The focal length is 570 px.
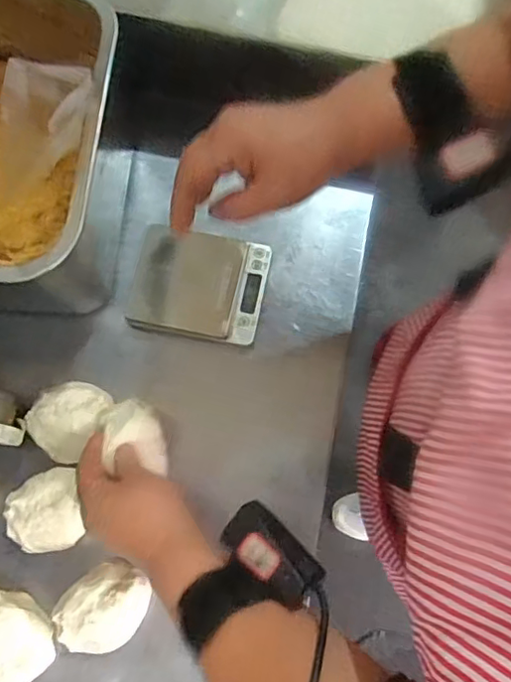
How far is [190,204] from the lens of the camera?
1.240 feet

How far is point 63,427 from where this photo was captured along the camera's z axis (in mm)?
502

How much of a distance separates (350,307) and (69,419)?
28.1cm

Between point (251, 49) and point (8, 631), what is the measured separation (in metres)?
0.552

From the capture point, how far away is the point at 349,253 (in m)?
0.576

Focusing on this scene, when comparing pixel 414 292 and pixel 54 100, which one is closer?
pixel 54 100

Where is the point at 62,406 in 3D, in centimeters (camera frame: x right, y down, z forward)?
(-16.8, 5.9, 50.8)

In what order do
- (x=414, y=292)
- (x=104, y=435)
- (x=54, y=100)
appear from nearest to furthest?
(x=54, y=100) → (x=104, y=435) → (x=414, y=292)

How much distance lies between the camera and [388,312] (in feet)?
4.641

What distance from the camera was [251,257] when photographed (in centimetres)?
56.4

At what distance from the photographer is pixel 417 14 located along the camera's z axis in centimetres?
58.4

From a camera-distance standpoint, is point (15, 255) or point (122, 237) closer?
point (15, 255)

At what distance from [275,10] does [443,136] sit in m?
0.328

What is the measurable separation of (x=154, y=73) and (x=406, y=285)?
951mm

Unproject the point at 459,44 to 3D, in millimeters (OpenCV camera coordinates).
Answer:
(126, -180, 347)

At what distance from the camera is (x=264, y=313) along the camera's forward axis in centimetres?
56.0

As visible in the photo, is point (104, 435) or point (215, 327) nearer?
point (104, 435)

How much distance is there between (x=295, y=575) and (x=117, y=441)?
20.1 centimetres

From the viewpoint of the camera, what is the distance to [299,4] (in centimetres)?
58.9

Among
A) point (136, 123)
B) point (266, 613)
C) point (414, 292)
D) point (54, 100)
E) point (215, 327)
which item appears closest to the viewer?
point (266, 613)

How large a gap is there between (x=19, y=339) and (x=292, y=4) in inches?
19.06

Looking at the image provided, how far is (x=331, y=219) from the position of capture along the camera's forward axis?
589 mm

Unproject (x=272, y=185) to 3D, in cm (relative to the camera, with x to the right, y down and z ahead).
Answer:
(1.2, -10.0, 37.1)
